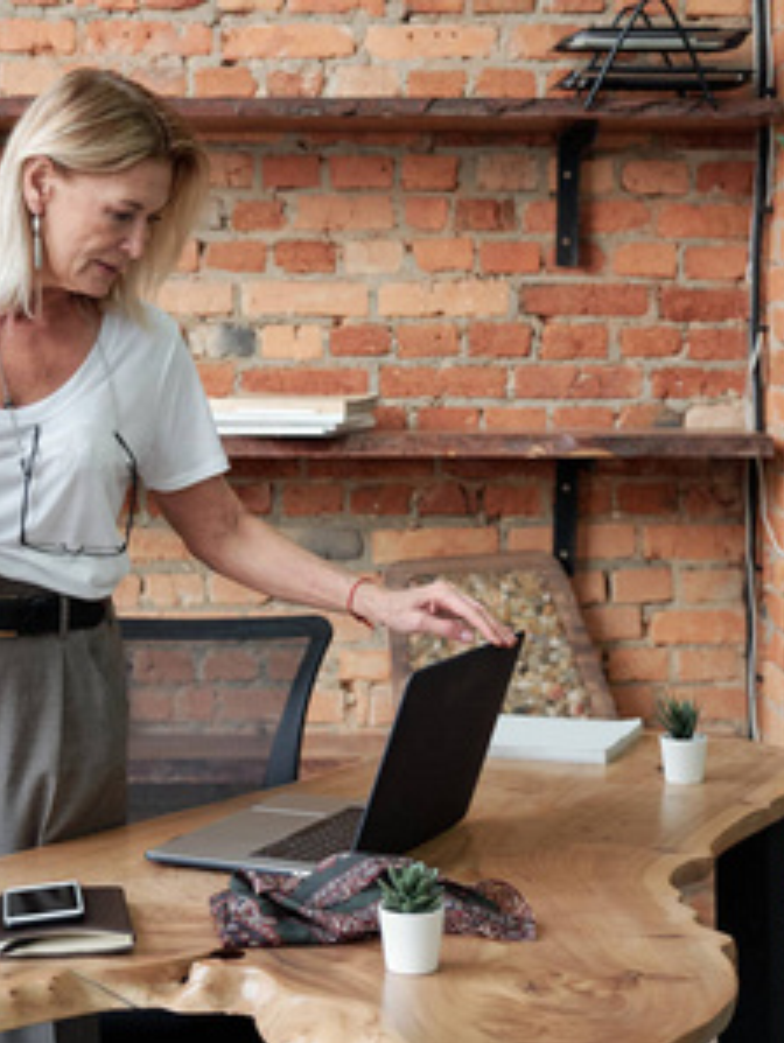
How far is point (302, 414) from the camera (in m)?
2.971
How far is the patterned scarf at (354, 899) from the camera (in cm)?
154.3
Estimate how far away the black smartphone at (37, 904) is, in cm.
153.7
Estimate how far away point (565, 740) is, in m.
2.330
